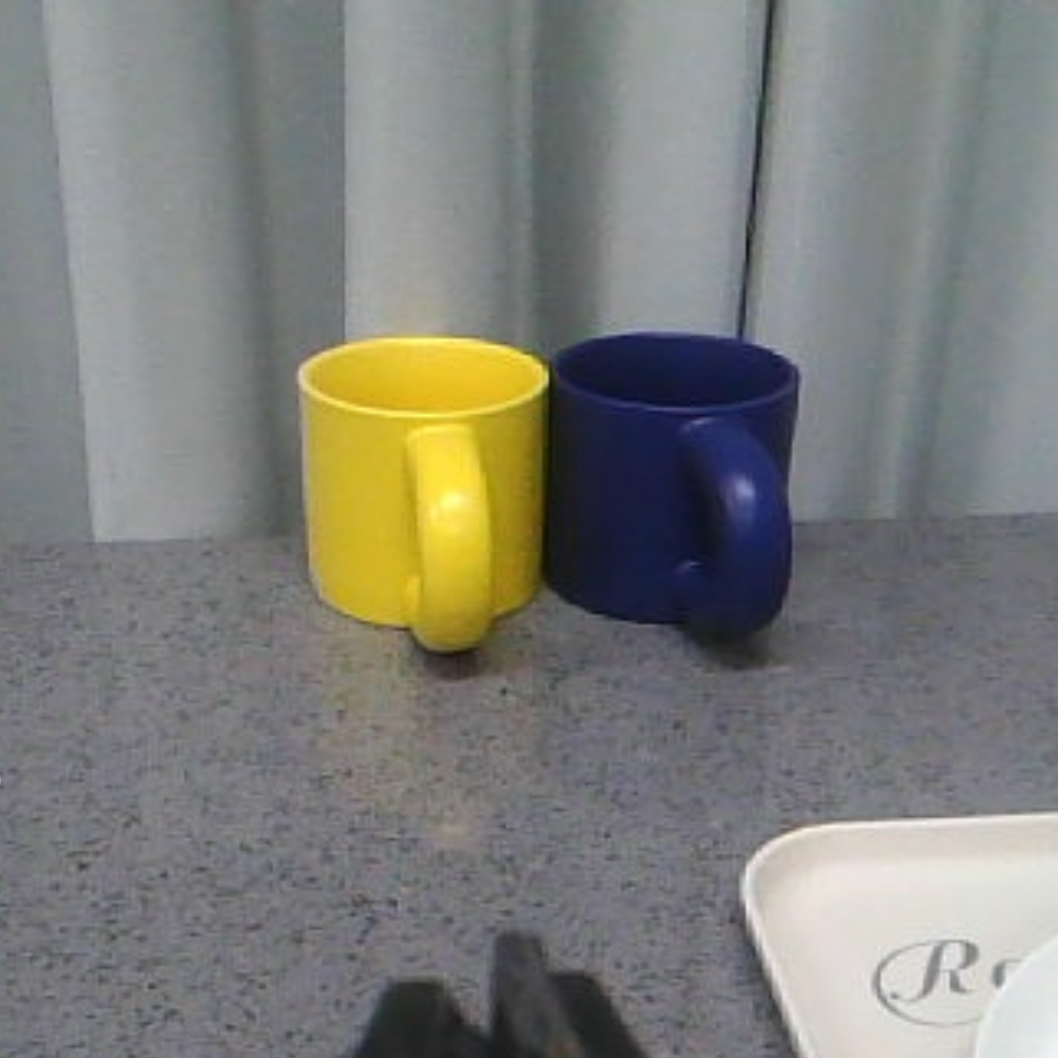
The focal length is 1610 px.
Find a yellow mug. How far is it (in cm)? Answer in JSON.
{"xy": [425, 428], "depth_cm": 53.1}
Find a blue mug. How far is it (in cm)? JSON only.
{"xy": [671, 425], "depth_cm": 53.7}
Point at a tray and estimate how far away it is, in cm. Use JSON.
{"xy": [892, 928], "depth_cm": 42.2}
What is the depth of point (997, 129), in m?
0.604
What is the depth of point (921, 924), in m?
0.421
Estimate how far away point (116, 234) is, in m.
0.585
